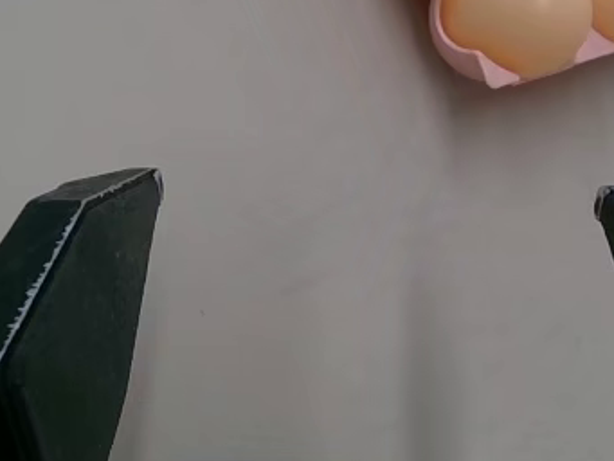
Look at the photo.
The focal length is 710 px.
If I'm looking through this camera, how far away is point (366,452)? Measure in m. Roughly is fine.
=> Around 0.18 m.
Camera distance of the carton at (461,63)? Measure in m. Roughly is fine.
=> It's about 0.21 m away.
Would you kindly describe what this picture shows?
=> A plain greyish surface is seen from above, with dark gripper fingers at the left and right edges and part of a pink holder with light orange-brown eggs in the top right corner.
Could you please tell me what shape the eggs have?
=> The eggs look rounded, with smooth, curved surfaces.
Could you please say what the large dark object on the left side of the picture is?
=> A gripper finger
